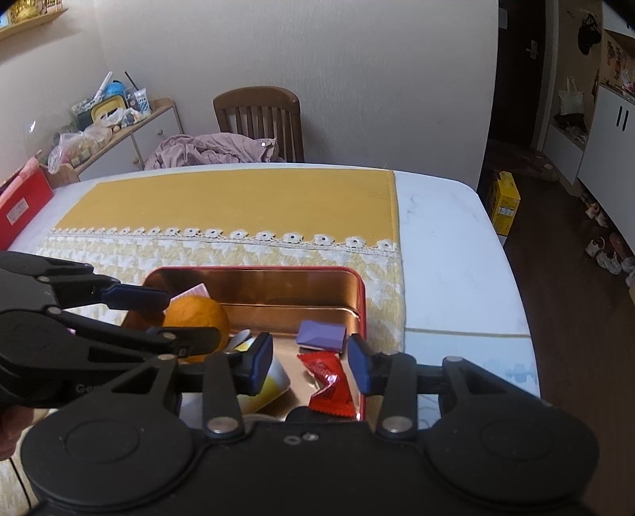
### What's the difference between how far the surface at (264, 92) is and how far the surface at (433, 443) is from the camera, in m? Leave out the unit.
0.848

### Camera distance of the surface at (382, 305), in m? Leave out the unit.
0.265

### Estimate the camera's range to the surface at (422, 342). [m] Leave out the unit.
0.237

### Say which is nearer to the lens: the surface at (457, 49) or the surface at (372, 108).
surface at (457, 49)

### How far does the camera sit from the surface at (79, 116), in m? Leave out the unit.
0.749

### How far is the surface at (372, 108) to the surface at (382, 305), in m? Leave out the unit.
0.959

